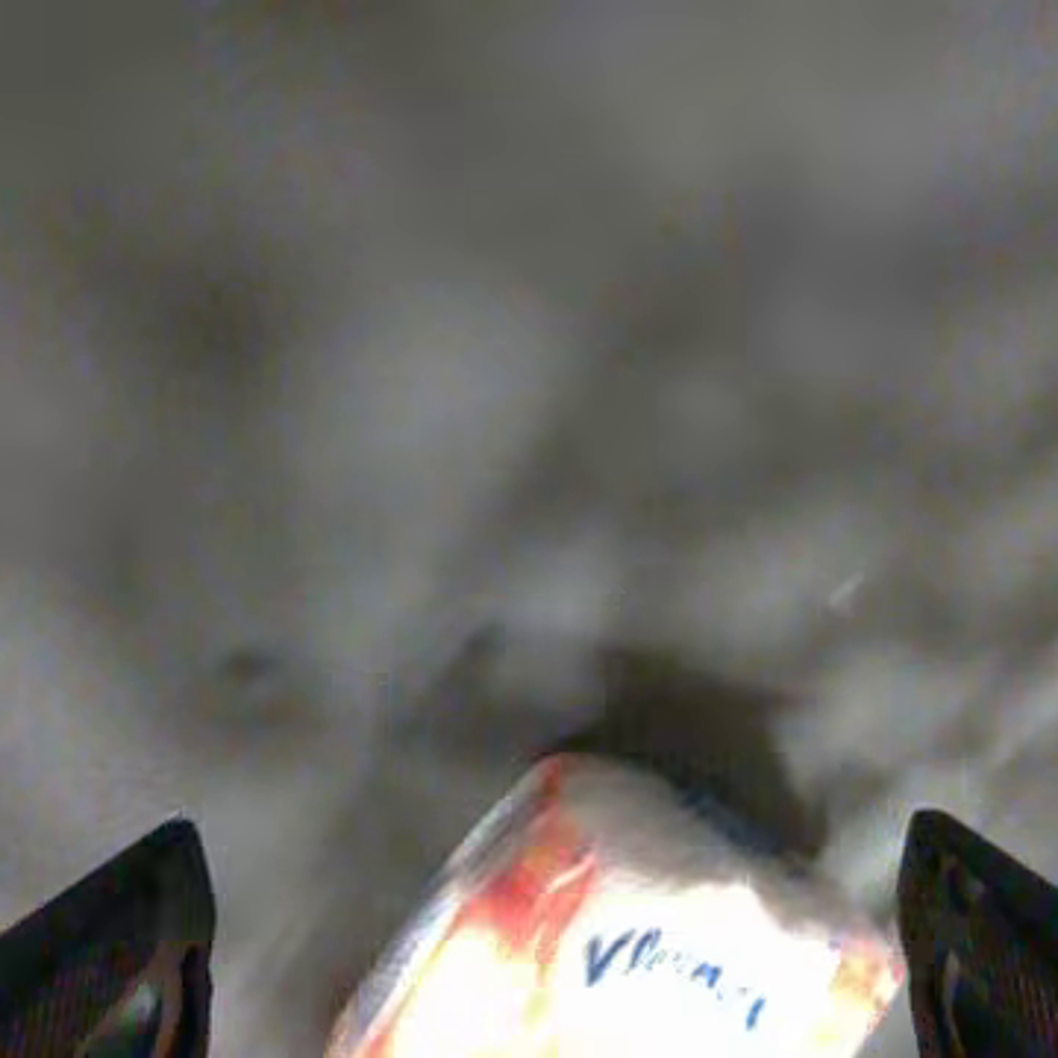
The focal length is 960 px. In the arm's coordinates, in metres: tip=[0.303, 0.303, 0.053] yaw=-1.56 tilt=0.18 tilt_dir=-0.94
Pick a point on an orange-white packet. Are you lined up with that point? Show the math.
Orange-white packet: pixel (618, 941)
Where the gripper would land: (514, 689)
Offset right in the picture ≈ 0.010 m
Offset up in the picture ≈ -0.022 m
Picture right, in the arm's axes = (cos(yaw), sin(yaw)) = (cos(-1.56), sin(-1.56)) = (0.011, -1.000)
Picture up, in the arm's axes = (-sin(yaw), cos(yaw)) = (1.000, 0.011)
Move = offset right × picture right + offset up × picture up = 0.010 × (0.011, -1.000) + (-0.022) × (1.000, 0.011) = (-0.022, -0.010) m
Target = tip + move = (0.303, 0.303) + (-0.022, -0.010) = (0.281, 0.293) m
Length of the move = √((-0.022)² + (-0.010)²) = 0.024 m
Lined up (within 0.02 m)? 0.024 ≥ 0.02, so no
